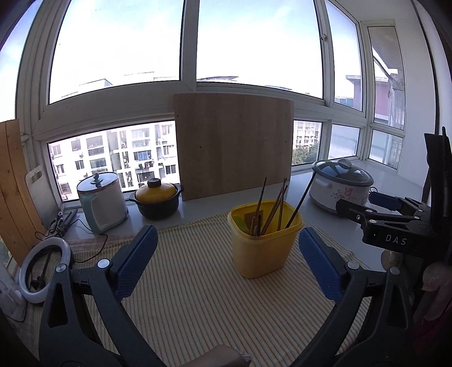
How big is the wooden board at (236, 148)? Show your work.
Real size ≈ 41.0 cm
Endpoints: (232, 93), (240, 190)
Size in the image = √((240 - 232)² + (190 - 93)²) = 97 px
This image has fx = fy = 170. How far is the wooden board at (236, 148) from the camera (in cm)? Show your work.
Distance from the camera = focal length · real size / size in the image = 170 · 41.0 / 97 = 71.9 cm
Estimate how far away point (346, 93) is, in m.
1.046
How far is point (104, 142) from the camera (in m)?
0.575
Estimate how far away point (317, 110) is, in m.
0.877
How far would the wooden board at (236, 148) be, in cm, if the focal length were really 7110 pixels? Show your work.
Distance from the camera = focal length · real size / size in the image = 7110 · 41.0 / 97 = 3005.3 cm
